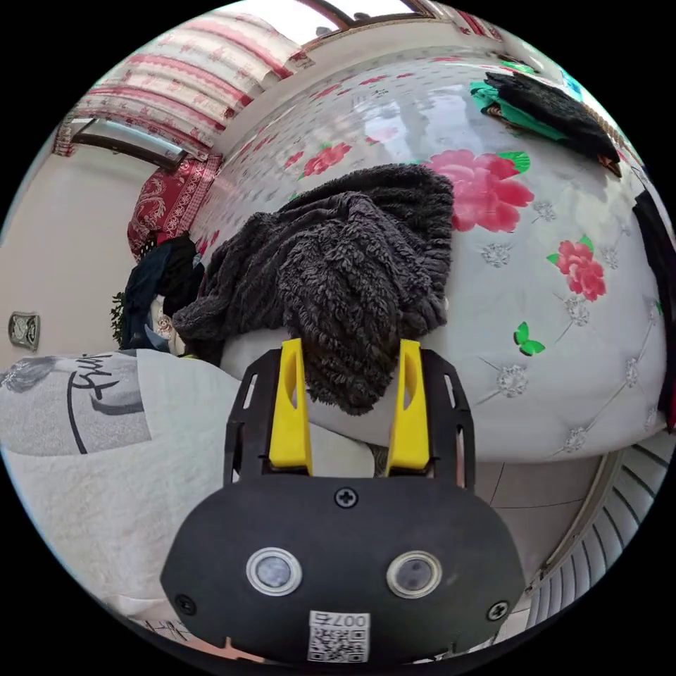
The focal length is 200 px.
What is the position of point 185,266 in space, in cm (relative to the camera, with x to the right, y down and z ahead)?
(-74.9, -37.8, 74.4)

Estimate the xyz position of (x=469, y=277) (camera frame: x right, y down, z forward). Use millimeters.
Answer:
(163, -83, 206)

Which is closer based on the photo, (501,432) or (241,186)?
(501,432)

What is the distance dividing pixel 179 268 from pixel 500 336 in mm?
1159

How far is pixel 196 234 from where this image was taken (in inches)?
40.48

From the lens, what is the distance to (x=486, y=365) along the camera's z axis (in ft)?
0.598

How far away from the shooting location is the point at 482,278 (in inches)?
7.77

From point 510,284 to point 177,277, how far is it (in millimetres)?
1098

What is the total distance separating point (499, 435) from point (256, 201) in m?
0.866

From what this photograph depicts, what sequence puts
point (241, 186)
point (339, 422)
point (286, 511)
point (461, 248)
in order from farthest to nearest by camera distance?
point (241, 186) > point (339, 422) > point (461, 248) > point (286, 511)

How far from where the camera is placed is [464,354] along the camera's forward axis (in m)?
0.199

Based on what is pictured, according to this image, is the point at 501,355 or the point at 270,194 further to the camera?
the point at 270,194

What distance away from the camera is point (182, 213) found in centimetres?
119.3

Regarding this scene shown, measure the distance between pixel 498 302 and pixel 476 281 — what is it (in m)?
0.038

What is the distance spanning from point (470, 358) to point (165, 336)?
1.065 meters

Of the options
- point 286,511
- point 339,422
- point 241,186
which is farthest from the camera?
point 241,186

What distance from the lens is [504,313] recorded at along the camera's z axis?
17.9cm

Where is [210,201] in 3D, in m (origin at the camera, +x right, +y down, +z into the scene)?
(-0.998, -1.107, 1.088)

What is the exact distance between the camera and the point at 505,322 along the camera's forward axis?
17.7cm

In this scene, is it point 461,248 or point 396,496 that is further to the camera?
point 461,248

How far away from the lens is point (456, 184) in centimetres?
21.9

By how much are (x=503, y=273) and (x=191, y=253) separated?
1.221m

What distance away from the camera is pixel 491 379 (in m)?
0.177
